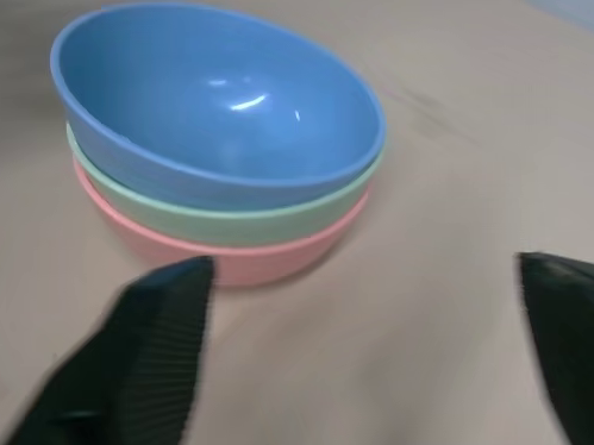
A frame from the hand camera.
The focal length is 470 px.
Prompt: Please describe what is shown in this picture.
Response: The picture shows a stack of three colored bowls, blue, green and pink, resting on a pale surface, with dark gripper fingers visible at the edges.

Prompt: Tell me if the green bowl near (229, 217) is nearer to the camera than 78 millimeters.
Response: No.

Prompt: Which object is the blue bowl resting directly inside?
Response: The green bowl

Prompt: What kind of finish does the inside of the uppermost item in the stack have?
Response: Smooth and glossy

